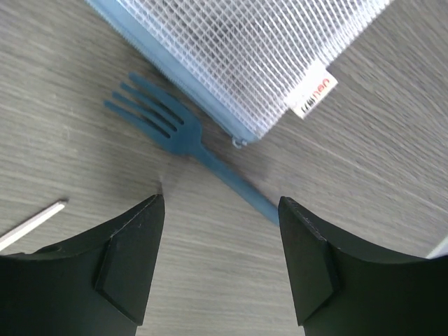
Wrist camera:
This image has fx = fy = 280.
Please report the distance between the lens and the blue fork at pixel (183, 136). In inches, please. 5.4 inches
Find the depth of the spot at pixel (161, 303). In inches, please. 7.8 inches
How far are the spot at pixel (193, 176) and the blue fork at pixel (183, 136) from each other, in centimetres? 2.5 centimetres
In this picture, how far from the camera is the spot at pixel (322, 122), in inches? 6.3 inches
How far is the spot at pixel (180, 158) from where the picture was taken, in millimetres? 145 millimetres
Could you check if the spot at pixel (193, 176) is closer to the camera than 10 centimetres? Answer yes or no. no
